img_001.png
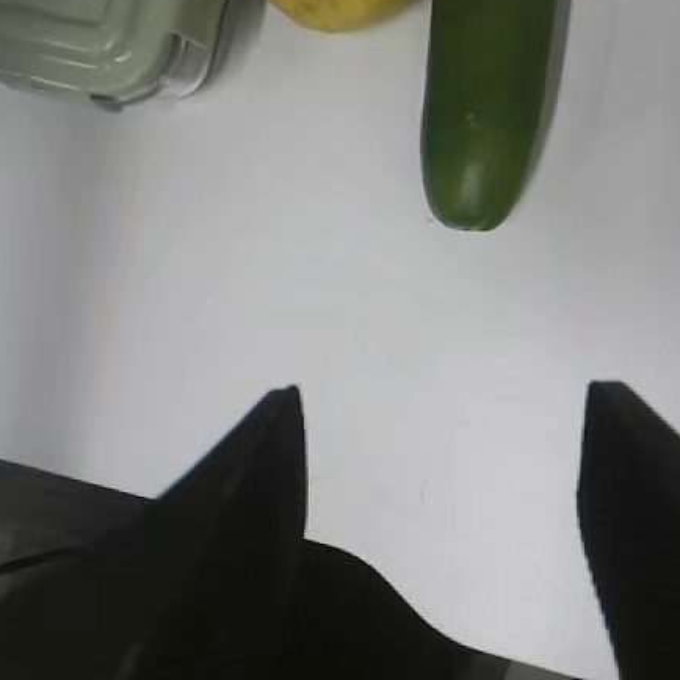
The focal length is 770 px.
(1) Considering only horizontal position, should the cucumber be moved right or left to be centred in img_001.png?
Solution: left
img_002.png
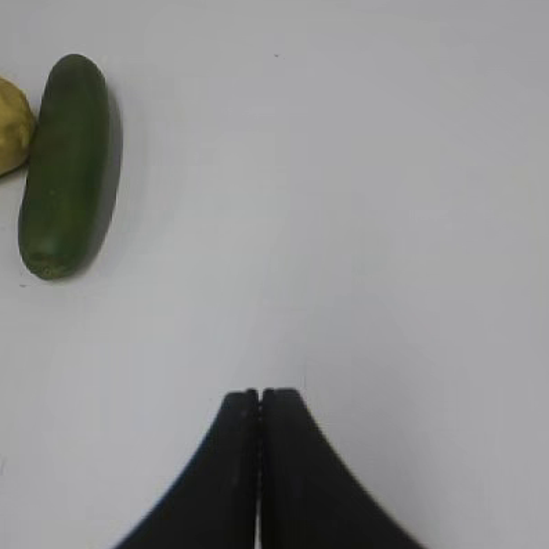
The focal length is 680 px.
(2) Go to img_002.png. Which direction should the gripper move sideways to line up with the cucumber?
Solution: left
